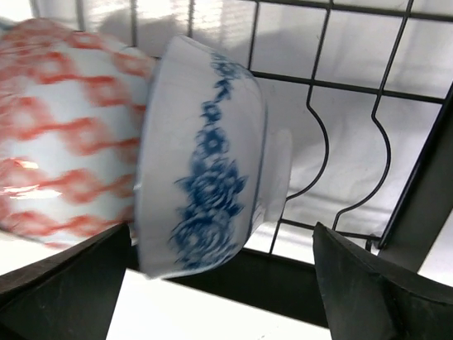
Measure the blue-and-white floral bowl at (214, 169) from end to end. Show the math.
Real size ≈ 9.1 cm
Edge pixels: (200, 272), (227, 58)
Size in pixels = sqrt((227 - 200)^2 + (272 - 58)^2) = 216 px
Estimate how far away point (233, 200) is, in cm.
12.2
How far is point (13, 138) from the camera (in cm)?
12.8
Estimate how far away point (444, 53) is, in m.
0.153
